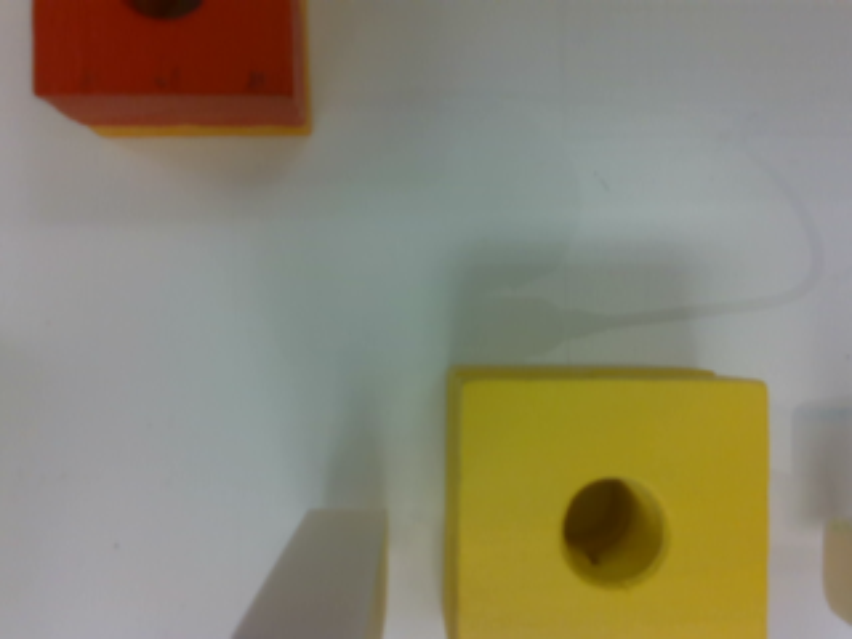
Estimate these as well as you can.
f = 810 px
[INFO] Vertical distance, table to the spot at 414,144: 0.0cm
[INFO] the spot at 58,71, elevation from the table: 3.0cm
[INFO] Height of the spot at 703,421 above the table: 3.1cm
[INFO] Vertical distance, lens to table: 16.0cm
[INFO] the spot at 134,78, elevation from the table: 3.0cm
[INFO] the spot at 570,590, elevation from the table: 3.0cm
